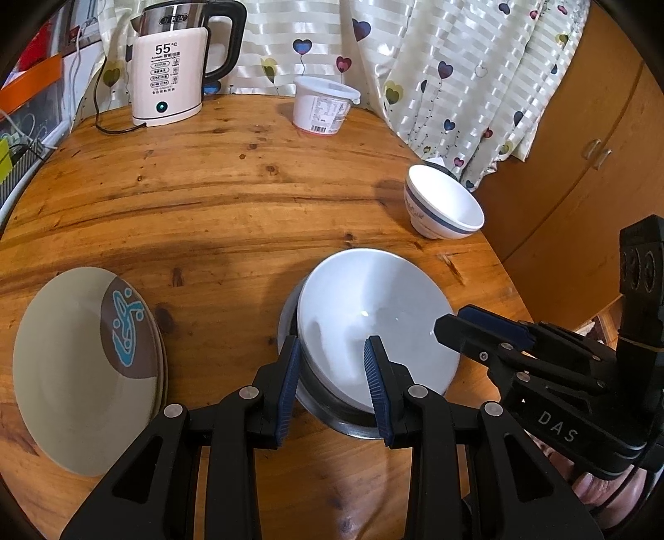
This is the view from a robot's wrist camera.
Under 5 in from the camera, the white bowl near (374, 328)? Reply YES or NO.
NO
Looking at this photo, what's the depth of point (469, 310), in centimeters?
15.5 cm
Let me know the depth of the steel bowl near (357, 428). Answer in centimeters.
12.5 cm
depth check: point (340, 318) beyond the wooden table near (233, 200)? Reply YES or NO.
NO
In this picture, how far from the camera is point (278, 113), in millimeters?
418 mm
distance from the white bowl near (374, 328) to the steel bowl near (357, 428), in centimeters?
7.5 cm
